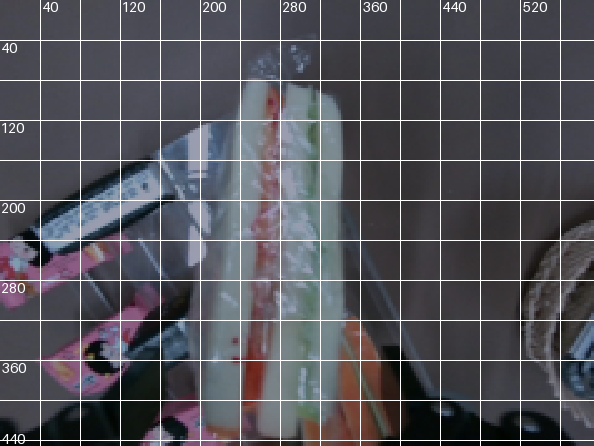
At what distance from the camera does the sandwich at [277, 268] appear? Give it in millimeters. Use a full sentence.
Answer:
The sandwich at [277, 268] has a depth from the camera of 147mm.
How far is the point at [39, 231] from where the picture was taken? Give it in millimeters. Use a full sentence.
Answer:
Measured from the camera, the point at [39, 231] is 223mm away.
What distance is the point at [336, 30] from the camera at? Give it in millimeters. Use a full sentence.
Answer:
From the lens, the point at [336, 30] is about 334mm away.
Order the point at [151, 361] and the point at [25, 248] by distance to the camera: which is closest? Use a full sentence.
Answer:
Depth-wise, of the point at [151, 361] and the point at [25, 248], the nearer is the point at [151, 361].
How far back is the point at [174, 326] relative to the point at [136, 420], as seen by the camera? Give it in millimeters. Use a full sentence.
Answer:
The depth offset of the point at [174, 326] relative to the point at [136, 420] is 126mm.
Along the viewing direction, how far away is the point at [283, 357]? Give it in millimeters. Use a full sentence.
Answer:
From the lens, the point at [283, 357] is about 132mm away.
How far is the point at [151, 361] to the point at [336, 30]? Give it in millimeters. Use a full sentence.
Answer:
The 3D distance between the point at [151, 361] and the point at [336, 30] comes to 302mm.
